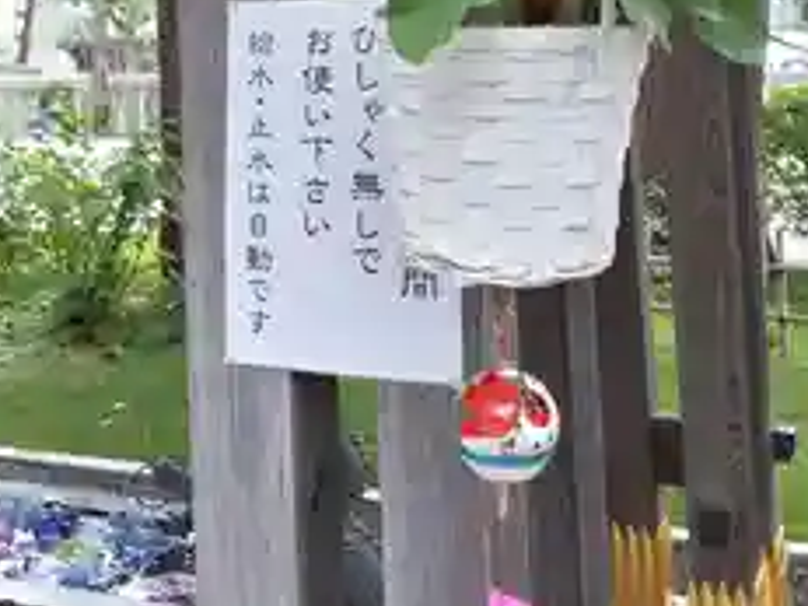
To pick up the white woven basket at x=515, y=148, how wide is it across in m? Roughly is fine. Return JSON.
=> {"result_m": 0.2}
